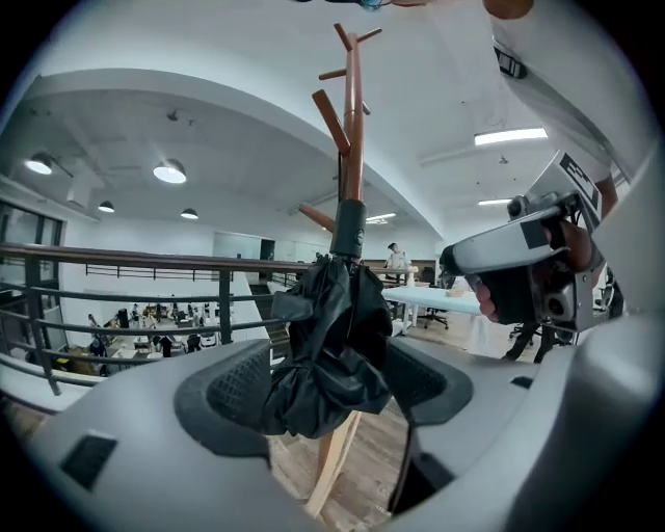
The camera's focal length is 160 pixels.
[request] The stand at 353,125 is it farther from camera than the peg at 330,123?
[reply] yes
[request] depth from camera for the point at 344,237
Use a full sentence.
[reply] The distance between the lens and the point at 344,237 is 0.16 m.
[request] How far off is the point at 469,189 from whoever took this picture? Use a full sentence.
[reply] The image puts the point at 469,189 at a depth of 3.81 m.
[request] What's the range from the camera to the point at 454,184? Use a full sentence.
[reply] The point at 454,184 appears at a camera distance of 3.76 m.
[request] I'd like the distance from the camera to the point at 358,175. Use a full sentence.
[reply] In this image, the depth of the point at 358,175 is roughly 0.19 m.
